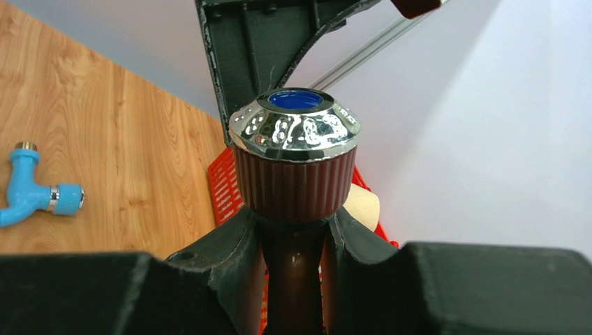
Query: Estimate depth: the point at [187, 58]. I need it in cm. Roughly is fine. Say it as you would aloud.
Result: Seventy-one centimetres
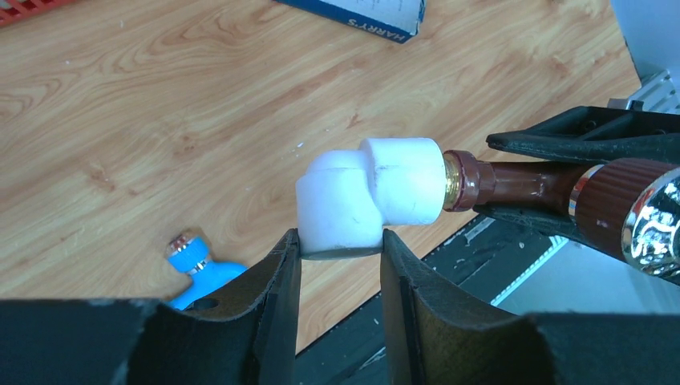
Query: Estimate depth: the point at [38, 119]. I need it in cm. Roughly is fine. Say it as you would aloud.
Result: Thirty-three centimetres
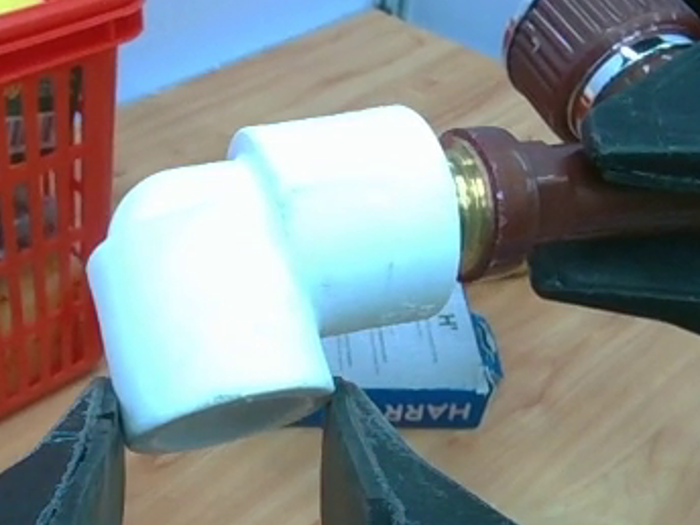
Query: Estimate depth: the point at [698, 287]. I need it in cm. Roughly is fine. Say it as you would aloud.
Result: Eighteen centimetres
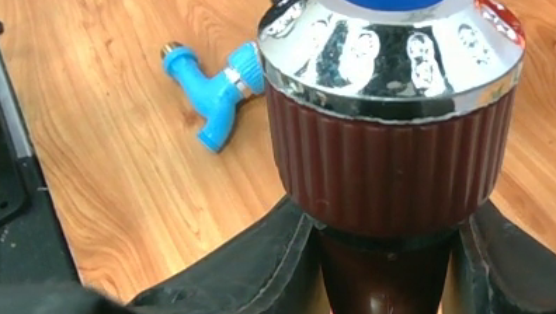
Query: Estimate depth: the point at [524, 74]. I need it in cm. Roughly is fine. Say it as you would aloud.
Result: Forty-two centimetres
